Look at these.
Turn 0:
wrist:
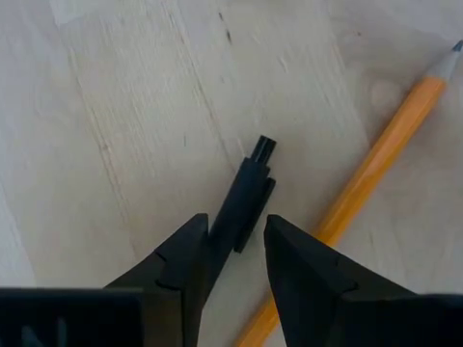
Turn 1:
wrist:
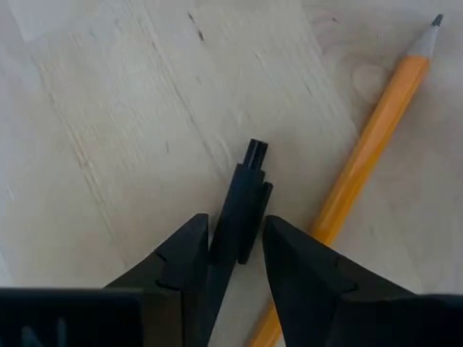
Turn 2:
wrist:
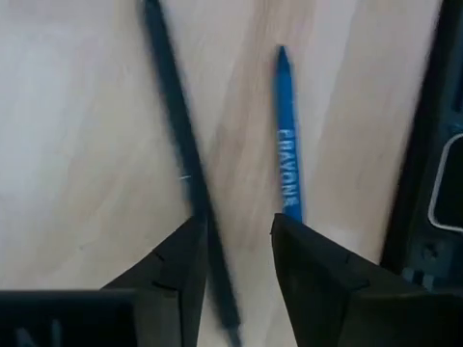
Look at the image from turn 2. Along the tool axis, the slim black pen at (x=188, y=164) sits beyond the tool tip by 0.8 inches.
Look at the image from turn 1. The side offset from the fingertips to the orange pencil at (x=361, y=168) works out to 1.5 inches to the right.
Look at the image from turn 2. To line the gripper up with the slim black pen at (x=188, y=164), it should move 0.7 inches to the left and 0.7 inches up.
